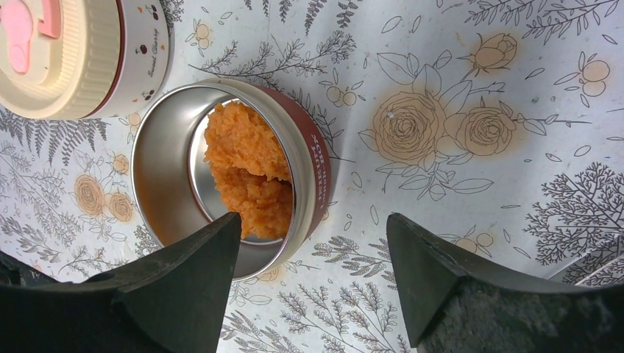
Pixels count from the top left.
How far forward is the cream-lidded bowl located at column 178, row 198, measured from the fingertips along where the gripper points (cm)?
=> 4.9
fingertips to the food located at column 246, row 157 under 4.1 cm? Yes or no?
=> No.
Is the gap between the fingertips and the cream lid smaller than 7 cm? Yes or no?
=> No.
